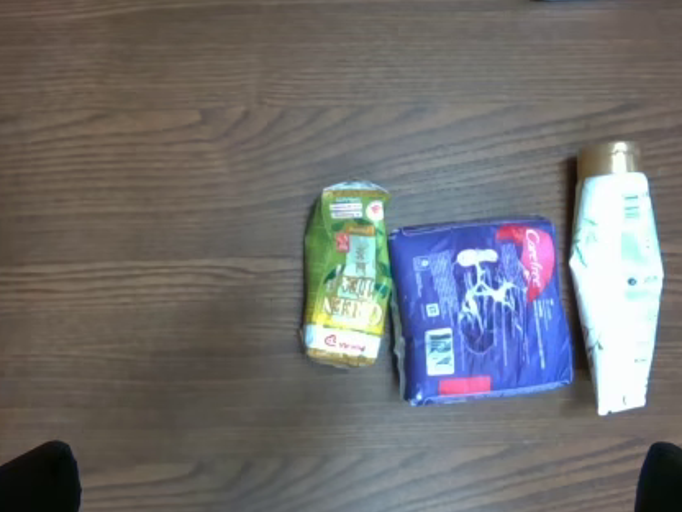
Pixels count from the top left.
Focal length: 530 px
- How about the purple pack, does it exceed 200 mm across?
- no
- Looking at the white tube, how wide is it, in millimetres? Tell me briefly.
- To grasp the white tube, the gripper must open about 65 mm.
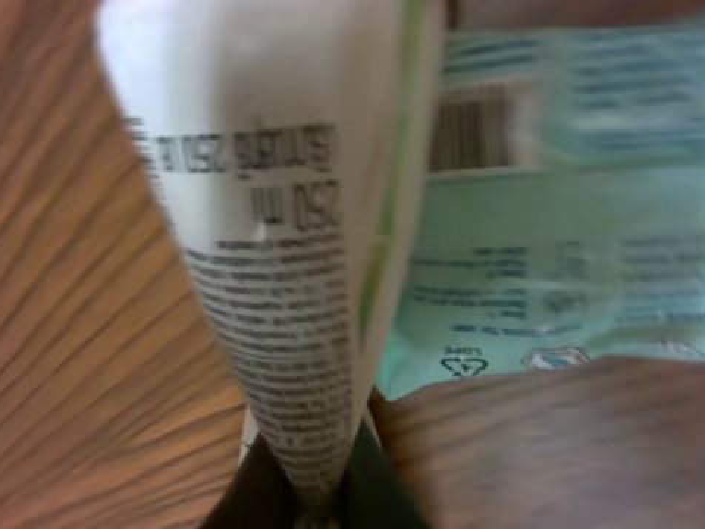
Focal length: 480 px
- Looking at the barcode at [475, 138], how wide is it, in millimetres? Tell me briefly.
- To grasp the barcode at [475, 138], the gripper must open about 16 mm.
